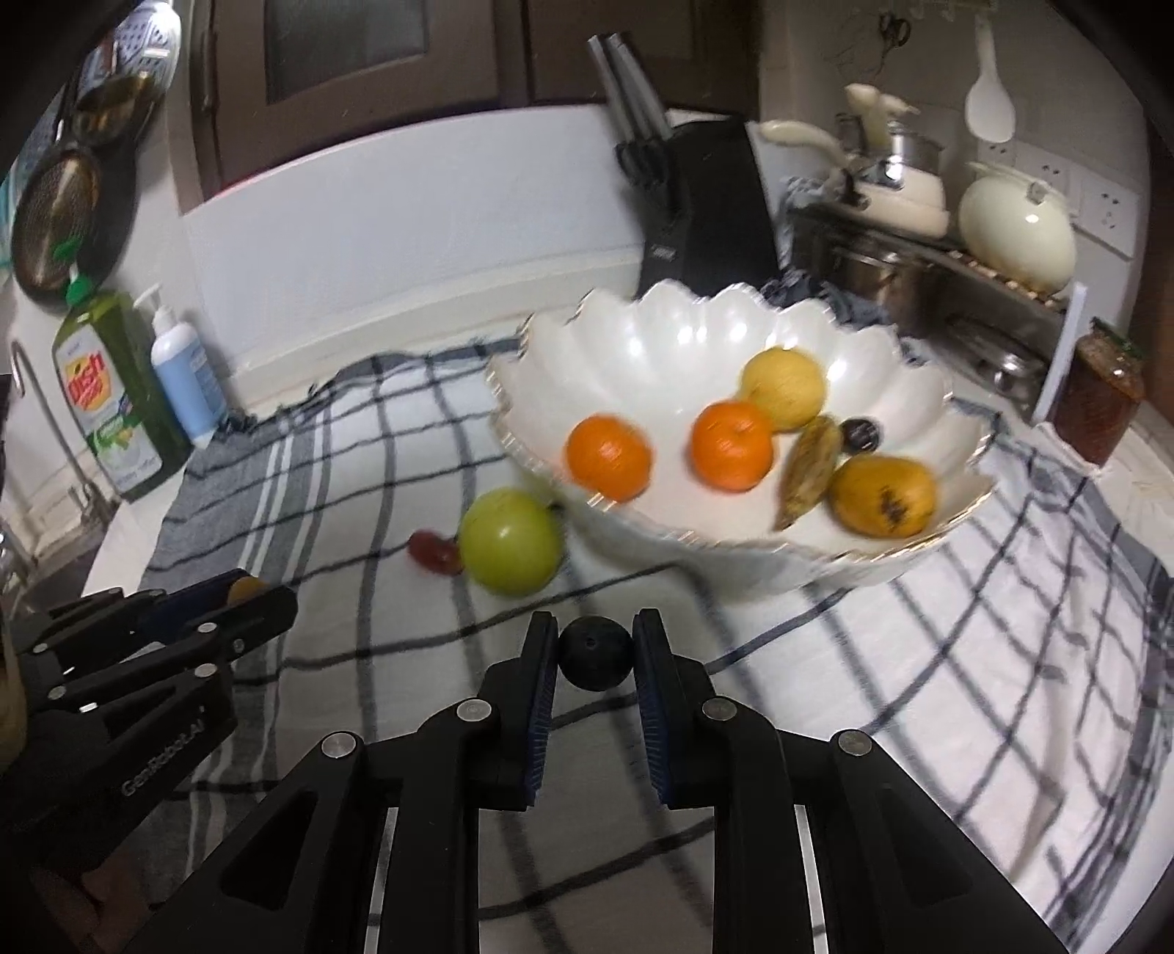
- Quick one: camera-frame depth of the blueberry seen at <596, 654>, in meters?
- about 0.104 m
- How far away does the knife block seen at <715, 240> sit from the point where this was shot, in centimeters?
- about 40.4 cm
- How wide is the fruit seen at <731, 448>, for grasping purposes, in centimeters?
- about 4.4 cm
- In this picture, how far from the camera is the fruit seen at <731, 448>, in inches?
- about 8.6 in
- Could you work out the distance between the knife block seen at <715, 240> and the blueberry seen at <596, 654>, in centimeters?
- about 45.1 cm
